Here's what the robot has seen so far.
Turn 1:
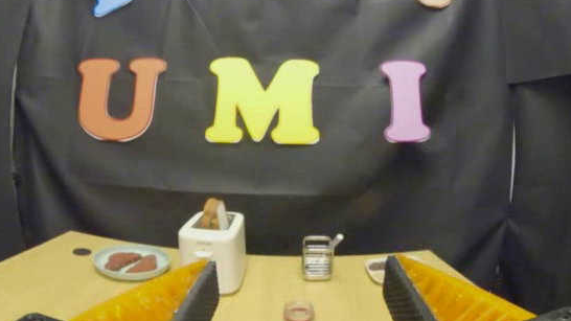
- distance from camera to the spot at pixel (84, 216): 102.3 centimetres
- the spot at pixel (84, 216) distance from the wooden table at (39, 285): 47.5 centimetres
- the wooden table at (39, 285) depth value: 57.9 centimetres
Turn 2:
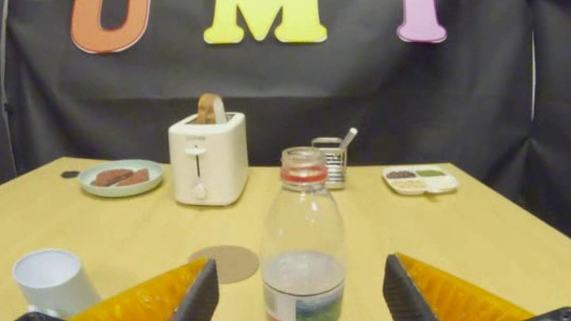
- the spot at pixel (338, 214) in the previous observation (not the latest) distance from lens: 100.0 centimetres
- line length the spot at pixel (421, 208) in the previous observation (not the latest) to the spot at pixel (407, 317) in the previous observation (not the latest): 97.5 centimetres
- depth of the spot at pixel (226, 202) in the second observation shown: 58.1 centimetres
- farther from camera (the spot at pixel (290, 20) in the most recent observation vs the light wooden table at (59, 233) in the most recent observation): the spot at pixel (290, 20) in the most recent observation
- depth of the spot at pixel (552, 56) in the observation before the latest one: 81.4 centimetres
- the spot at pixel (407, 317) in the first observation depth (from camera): 11.2 centimetres
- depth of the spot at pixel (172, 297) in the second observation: 11.5 centimetres
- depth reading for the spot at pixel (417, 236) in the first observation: 100.2 centimetres
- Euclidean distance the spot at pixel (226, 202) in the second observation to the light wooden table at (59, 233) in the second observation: 30.1 centimetres
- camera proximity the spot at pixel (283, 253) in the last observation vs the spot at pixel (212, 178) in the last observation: the spot at pixel (283, 253) in the last observation
